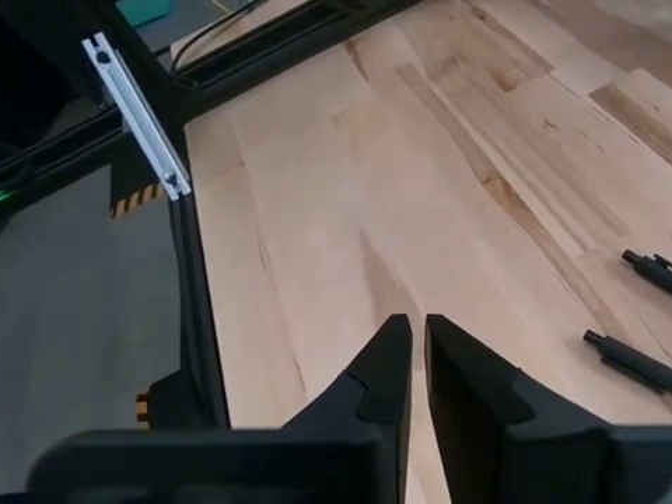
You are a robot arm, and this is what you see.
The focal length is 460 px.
Operator: Is the spot at (69,336) nearer the camera than the black frame rail at (175,104), or is it the reverse?
Robot: black frame rail at (175,104)
Operator: Is the camera closer to the spot at (303,354) than to the spot at (21,452)? Return a boolean.
Robot: true
Operator: Does the spot at (489,461) appear closer to the camera than the spot at (272,398) in this picture? Return a boolean.
Robot: true
